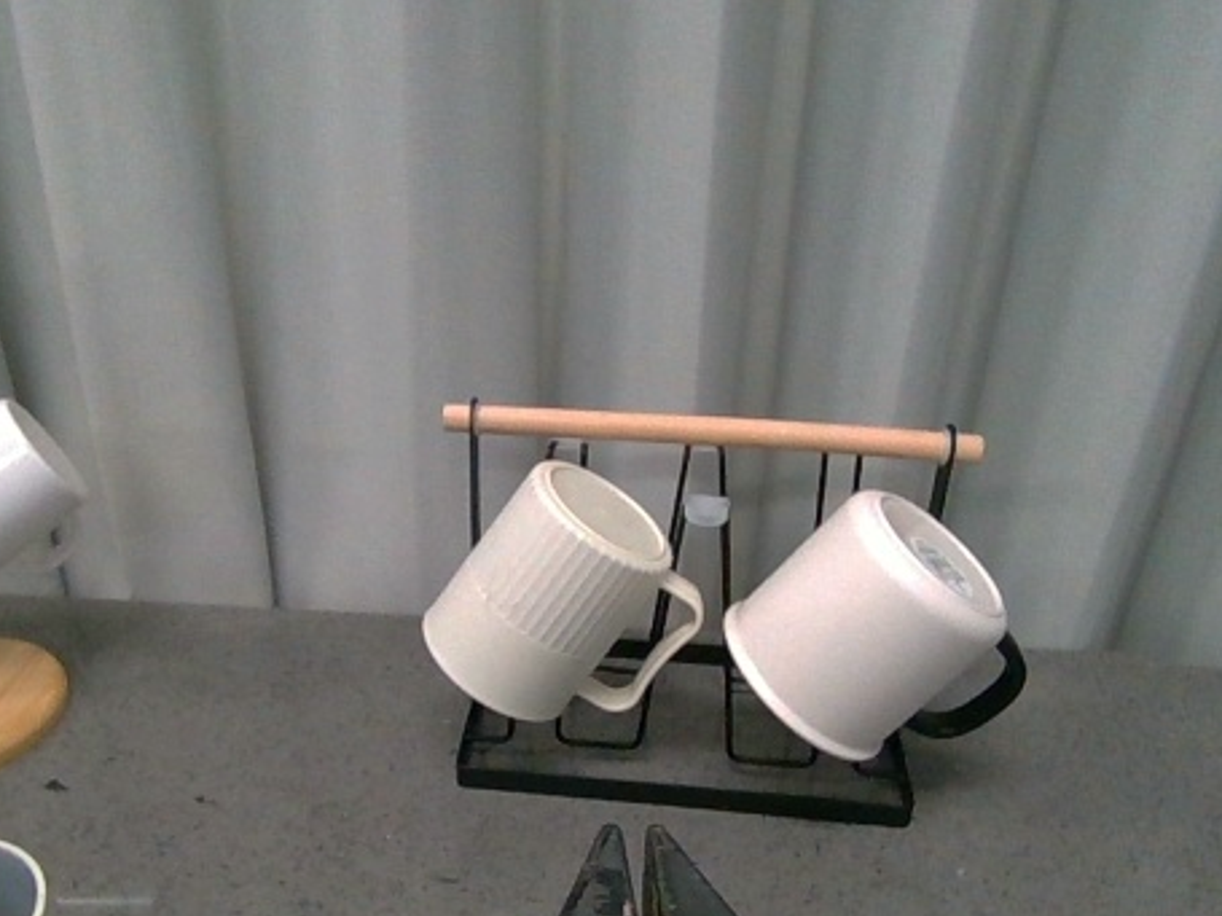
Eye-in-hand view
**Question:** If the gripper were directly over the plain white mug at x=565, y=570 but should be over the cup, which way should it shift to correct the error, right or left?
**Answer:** right

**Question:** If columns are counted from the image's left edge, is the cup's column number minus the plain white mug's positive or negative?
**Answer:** positive

